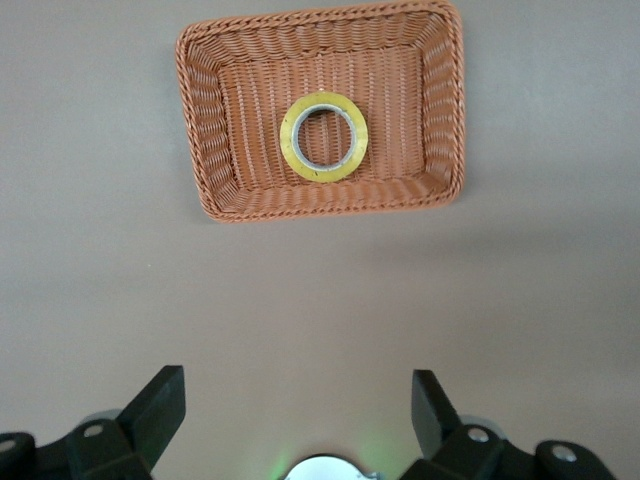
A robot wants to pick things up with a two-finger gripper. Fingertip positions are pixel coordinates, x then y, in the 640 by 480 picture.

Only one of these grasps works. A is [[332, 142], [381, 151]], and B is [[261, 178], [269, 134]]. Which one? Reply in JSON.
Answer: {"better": "A", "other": "misses"}

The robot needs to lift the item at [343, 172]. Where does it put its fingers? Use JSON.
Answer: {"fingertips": [[305, 190], [317, 147]]}

